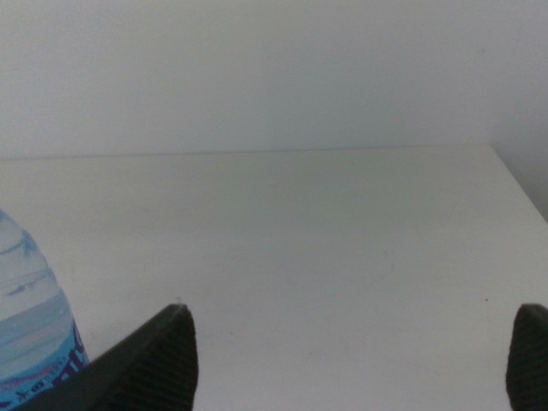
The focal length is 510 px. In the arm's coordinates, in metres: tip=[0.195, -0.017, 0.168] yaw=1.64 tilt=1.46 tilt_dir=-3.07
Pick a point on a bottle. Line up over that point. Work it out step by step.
Bottle: at (11, 320)
Where the gripper would land: below the image
Gap right in the image ~ -0.156 m
Gap up in the image ~ 0.099 m
Image right, in the arm's axes = (cos(yaw), sin(yaw)) = (cos(1.64), sin(1.64)) = (-0.069, 0.998)
Image up, in the arm's axes = (-sin(yaw), cos(yaw)) = (-0.998, -0.069)
Move = gap right * image right + gap up * image up = -0.156 * (-0.069, 0.998) + 0.099 * (-0.998, -0.069) = (-0.088, -0.163) m
Goal = tip + move = (0.195, -0.017) + (-0.088, -0.163) = (0.107, -0.180) m
Distance to move = sqrt((-0.088)**2 + (-0.163)**2) = 0.185 m
Lined up before moving (within 0.02 m)? 0.185 >= 0.02, so no
